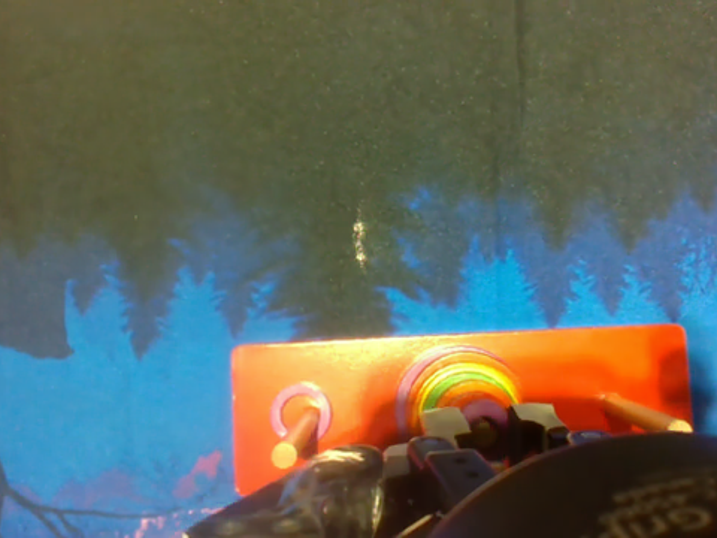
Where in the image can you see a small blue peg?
I can't tell, because I don't see any small blue peg.
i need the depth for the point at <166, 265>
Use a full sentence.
From the lens, the point at <166, 265> is about 282 mm away.
